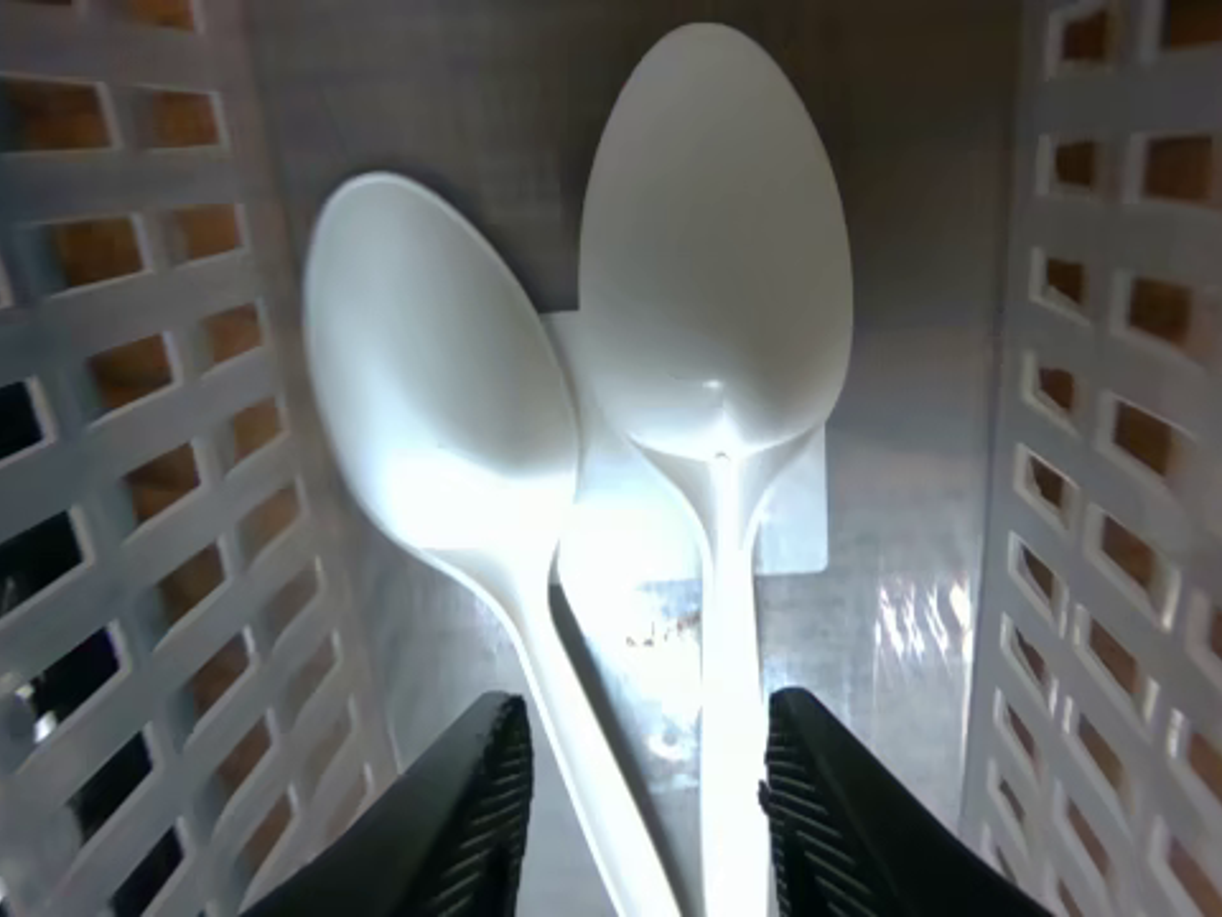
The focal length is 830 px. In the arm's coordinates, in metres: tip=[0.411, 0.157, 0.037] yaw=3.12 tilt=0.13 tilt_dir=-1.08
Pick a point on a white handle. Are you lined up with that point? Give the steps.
White handle: pixel (604, 803)
Where the gripper would land: (651, 581)
Gap right in the image ≈ -0.008 m
Gap up in the image ≈ -0.045 m
Image right, in the arm's axes = (cos(yaw), sin(yaw)) = (cos(3.12), sin(3.12)) = (-1.000, 0.022)
Image up, in the arm's axes = (-sin(yaw), cos(yaw)) = (-0.022, -1.000)
Move = gap right × image right + gap up × image up = -0.008 × (-1.000, 0.022) + (-0.045) × (-0.022, -1.000) = (0.009, 0.045) m
Goal = tip + move = (0.411, 0.157) + (0.009, 0.045) = (0.420, 0.202) m
Length of the move = √(0.009² + 0.045²) = 0.046 m
Lined up (within 0.02 m)? 0.046 ≥ 0.02, so no
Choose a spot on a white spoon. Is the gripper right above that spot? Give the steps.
White spoon: pixel (441, 390)
Where the gripper would land: (651, 581)
Gap right in the image ≈ -0.033 m
Gap up in the image ≈ 0.032 m
Image right, in the arm's axes = (cos(yaw), sin(yaw)) = (cos(3.12), sin(3.12)) = (-1.000, 0.022)
Image up, in the arm's axes = (-sin(yaw), cos(yaw)) = (-0.022, -1.000)
Move = gap right × image right + gap up × image up = -0.033 × (-1.000, 0.022) + 0.032 × (-0.022, -1.000) = (0.032, -0.033) m
Goal = tip + move = (0.411, 0.157) + (0.032, -0.033) = (0.443, 0.124) m
Length of the move = √(0.032² + (-0.033)²) = 0.046 m
Lined up (within 0.02 m)? 0.046 ≥ 0.02, so no
